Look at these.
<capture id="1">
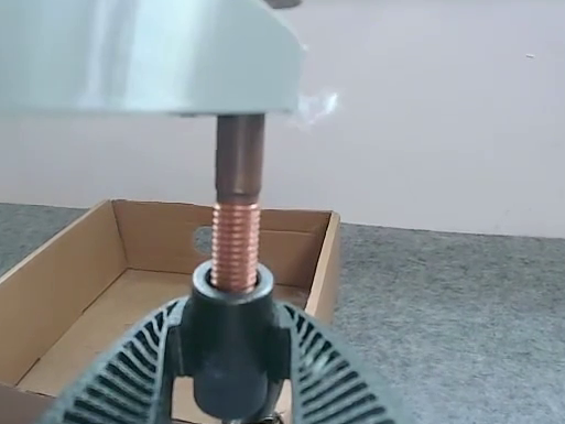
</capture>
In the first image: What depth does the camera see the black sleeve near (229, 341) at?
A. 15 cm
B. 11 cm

B.

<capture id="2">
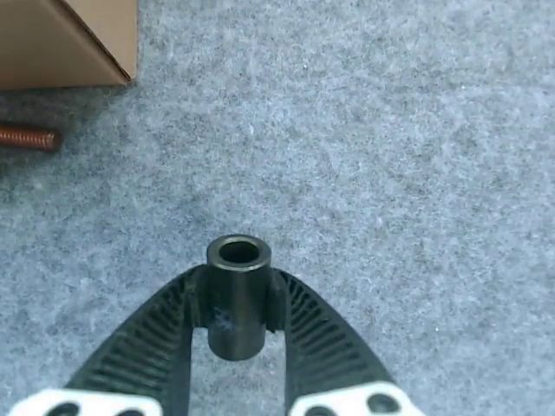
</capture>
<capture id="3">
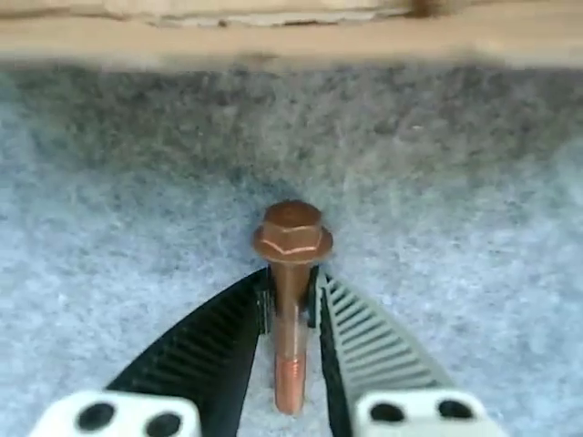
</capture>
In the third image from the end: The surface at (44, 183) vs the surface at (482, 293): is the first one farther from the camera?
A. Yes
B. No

A.

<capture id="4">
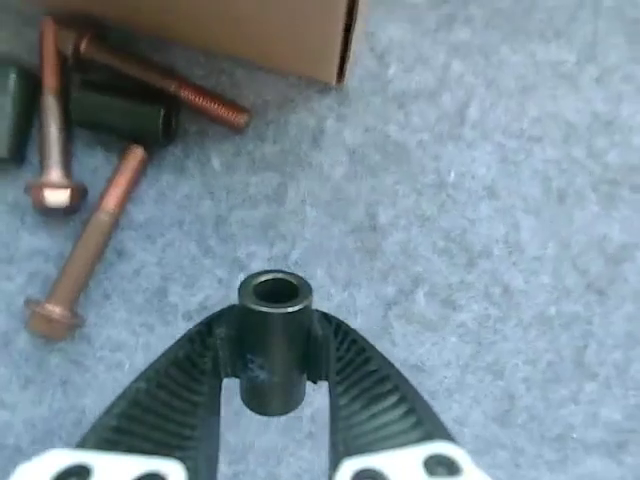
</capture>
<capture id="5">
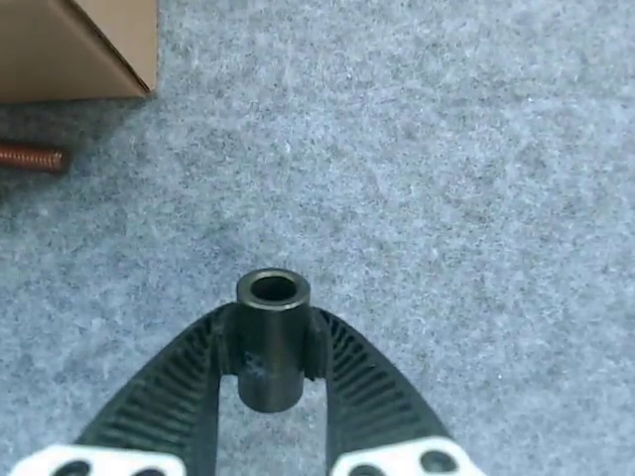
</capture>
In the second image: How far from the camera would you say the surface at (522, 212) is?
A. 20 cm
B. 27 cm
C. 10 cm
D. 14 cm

D.

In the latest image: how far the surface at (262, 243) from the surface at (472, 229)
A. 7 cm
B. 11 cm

A.

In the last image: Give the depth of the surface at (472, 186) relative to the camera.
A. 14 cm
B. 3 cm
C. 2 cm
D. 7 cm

A.

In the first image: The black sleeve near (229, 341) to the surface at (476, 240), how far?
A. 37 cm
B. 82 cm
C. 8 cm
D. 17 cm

A.

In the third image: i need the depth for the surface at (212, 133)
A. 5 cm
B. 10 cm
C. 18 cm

B.

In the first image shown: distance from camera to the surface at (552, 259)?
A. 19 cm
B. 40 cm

B.

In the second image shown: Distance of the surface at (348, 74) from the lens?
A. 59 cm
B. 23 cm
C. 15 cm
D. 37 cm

C.

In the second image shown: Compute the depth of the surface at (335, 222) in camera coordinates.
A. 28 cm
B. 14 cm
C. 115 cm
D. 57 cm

B.

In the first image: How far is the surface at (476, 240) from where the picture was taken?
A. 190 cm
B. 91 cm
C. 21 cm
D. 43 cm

D.

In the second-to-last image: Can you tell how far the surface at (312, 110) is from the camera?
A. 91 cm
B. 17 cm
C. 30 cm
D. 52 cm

B.

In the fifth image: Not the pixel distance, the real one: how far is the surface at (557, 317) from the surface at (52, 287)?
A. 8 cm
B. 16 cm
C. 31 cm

B.

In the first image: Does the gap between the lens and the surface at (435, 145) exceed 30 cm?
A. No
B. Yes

B.

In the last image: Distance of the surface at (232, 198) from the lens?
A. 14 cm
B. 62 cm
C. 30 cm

A.

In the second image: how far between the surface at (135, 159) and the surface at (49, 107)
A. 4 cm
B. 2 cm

A.

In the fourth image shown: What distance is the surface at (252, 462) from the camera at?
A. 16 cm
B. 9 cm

A.

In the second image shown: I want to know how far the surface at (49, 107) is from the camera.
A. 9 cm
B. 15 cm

B.

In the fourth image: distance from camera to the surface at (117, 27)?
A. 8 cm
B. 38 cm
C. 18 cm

C.

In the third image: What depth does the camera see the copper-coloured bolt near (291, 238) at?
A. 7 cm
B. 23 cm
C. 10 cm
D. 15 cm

C.

